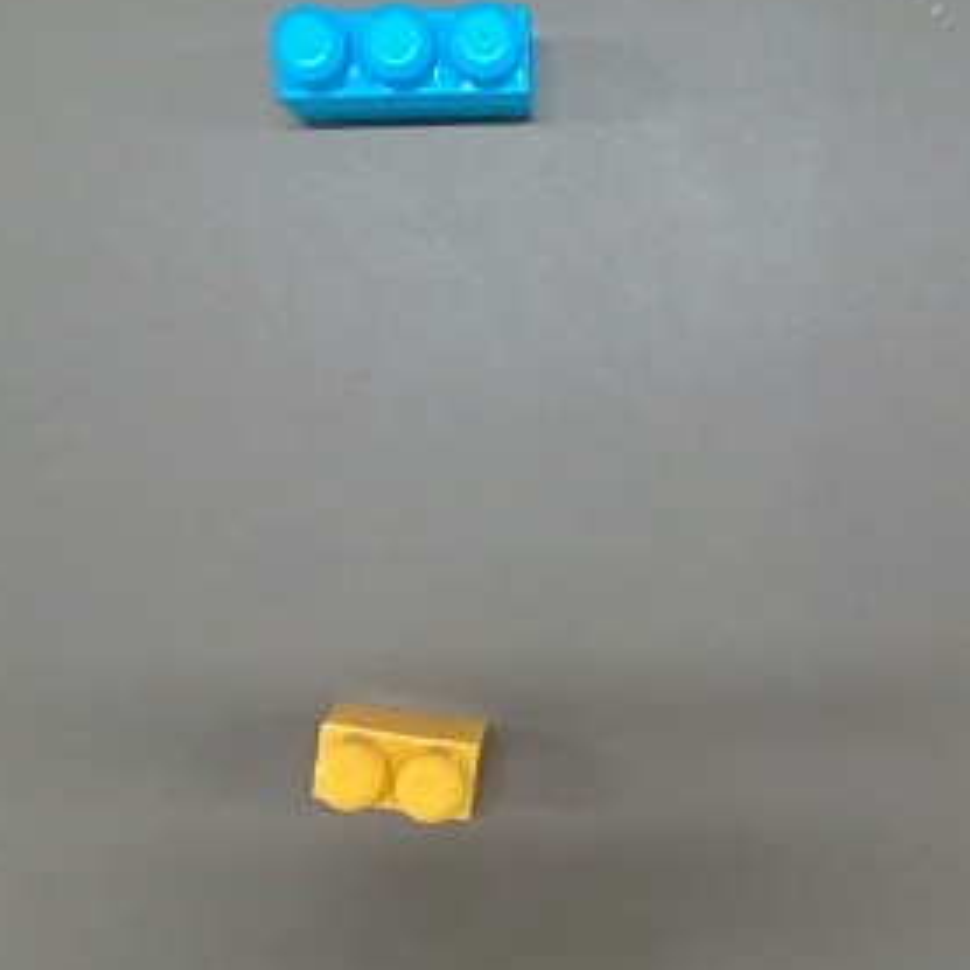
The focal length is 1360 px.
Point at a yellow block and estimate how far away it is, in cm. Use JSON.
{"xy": [386, 761], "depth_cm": 52.4}
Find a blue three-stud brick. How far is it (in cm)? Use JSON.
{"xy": [393, 61], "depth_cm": 49.3}
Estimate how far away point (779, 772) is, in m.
0.564
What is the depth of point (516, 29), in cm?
49.1
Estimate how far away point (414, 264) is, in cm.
54.3
